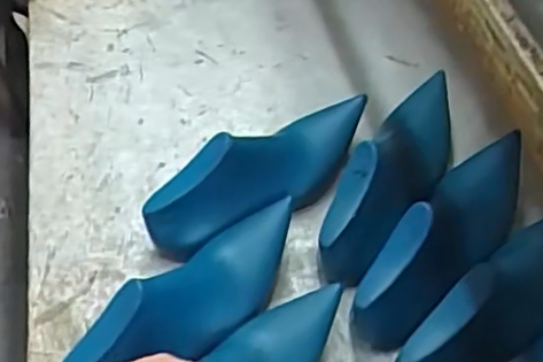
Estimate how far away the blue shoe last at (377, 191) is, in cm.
68.1
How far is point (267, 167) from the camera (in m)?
0.659
